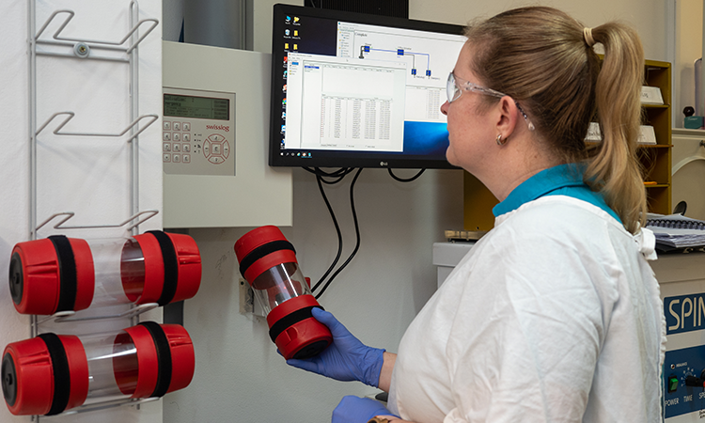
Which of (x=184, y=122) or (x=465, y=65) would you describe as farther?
(x=184, y=122)

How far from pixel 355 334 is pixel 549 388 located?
1.20m

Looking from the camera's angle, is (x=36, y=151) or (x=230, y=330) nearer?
(x=36, y=151)

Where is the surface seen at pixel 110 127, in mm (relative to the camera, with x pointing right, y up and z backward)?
(-414, 144, -945)

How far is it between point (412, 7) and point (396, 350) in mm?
1178

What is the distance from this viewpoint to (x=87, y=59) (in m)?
0.93

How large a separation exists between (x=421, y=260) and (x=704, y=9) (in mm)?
1889

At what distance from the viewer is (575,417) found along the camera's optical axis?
0.69 metres

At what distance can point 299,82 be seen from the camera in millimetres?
1460

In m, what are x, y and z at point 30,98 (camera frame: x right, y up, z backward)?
(-0.51, 0.18, -0.88)

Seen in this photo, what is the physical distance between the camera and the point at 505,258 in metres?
0.75

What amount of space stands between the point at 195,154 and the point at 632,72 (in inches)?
39.2

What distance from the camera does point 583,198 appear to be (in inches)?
32.2

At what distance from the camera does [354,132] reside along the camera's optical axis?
60.7 inches

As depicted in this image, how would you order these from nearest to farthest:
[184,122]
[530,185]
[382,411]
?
[530,185], [382,411], [184,122]

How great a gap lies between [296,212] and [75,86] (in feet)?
2.91

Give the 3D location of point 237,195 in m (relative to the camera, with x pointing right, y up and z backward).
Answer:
(-0.30, 0.04, -1.43)

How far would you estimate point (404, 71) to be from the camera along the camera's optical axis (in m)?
1.58

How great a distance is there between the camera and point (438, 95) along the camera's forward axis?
64.3 inches

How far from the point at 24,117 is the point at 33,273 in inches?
10.9

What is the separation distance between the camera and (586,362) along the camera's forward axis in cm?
69

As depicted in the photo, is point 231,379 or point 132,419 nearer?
point 132,419

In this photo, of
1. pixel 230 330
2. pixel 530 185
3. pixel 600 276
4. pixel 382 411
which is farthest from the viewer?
pixel 230 330
